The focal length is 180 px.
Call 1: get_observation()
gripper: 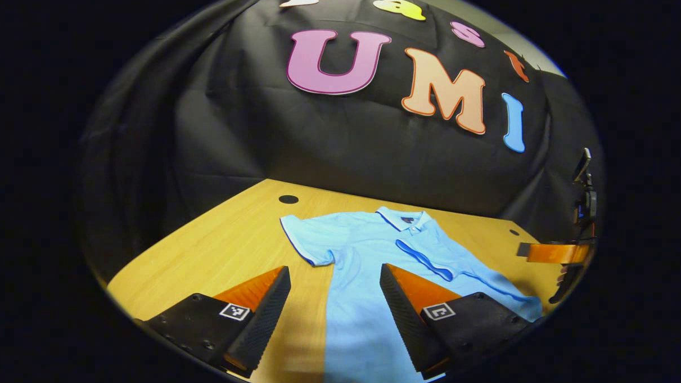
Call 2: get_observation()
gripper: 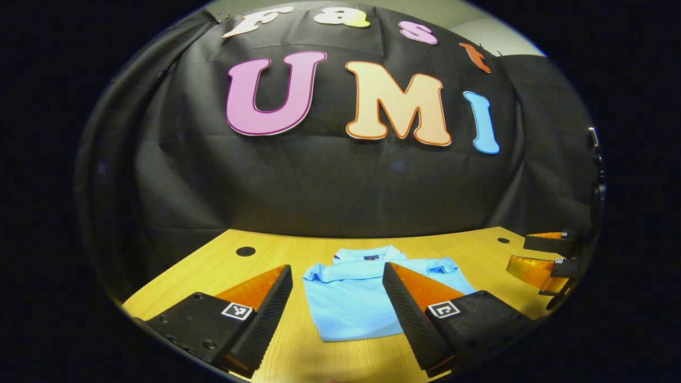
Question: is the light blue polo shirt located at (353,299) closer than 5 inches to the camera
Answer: No.

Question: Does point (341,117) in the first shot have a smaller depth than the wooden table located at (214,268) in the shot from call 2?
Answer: No.

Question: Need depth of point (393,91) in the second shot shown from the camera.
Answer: 17.2 inches.

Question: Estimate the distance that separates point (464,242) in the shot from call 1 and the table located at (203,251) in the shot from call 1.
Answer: 21.9 inches.

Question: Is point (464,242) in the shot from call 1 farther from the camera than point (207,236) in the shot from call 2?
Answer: No.

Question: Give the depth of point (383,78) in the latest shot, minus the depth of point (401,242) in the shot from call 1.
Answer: 3.3 inches.

